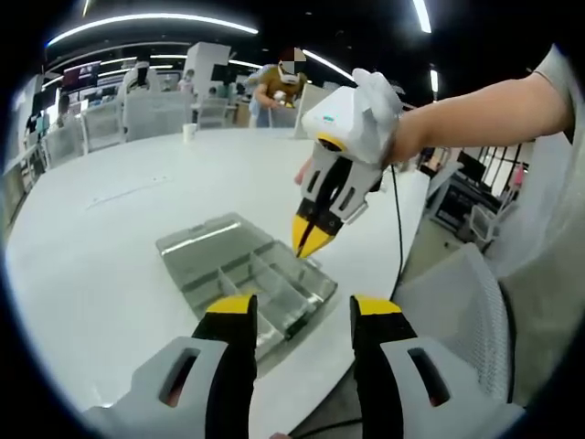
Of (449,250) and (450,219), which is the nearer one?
(449,250)

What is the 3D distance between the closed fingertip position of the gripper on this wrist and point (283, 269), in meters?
0.176

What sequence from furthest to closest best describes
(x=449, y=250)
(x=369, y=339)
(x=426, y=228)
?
1. (x=426, y=228)
2. (x=449, y=250)
3. (x=369, y=339)

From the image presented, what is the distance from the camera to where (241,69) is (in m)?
3.818

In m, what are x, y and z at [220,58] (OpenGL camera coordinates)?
(-2.022, 3.844, -3.410)

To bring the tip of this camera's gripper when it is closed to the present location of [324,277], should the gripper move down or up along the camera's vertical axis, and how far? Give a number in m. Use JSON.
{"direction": "down", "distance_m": 0.036}

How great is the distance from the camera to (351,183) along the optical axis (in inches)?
7.51

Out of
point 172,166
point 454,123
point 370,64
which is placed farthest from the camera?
point 370,64

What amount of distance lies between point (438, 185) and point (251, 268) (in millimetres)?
1243

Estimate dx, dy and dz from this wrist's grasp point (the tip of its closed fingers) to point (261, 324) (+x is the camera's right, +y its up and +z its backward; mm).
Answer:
(-38, -64, -48)

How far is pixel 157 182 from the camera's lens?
423 millimetres

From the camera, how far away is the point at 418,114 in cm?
18.7

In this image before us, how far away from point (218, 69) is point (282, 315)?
158.81 inches

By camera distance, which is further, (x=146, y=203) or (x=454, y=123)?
(x=146, y=203)

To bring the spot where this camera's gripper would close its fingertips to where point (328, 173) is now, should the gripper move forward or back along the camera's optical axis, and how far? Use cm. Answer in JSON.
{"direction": "forward", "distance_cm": 8.2}

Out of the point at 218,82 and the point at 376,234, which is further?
the point at 218,82

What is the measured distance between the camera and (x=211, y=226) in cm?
31.7

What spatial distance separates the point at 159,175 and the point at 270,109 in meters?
1.166

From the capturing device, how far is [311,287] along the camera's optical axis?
249 mm

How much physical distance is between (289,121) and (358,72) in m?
1.561

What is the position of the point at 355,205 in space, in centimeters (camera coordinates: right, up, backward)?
(5.4, 0.7, -19.0)

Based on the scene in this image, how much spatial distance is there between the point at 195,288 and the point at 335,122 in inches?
9.13

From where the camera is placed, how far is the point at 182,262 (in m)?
0.234

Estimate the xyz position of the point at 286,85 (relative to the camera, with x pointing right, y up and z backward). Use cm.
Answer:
(-11.3, 97.2, -125.9)

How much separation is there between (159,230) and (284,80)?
4.559 feet

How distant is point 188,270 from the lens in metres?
0.226

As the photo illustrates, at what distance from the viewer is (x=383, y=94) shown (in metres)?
0.117
